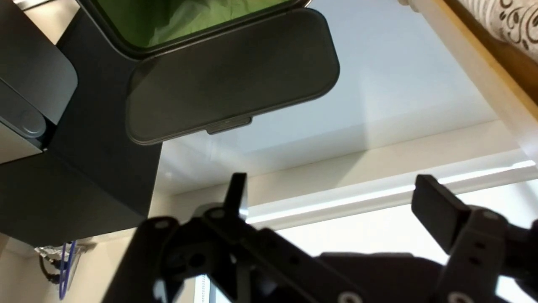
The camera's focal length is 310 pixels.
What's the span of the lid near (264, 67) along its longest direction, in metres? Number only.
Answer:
0.230
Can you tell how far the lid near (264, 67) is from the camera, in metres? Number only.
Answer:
0.311
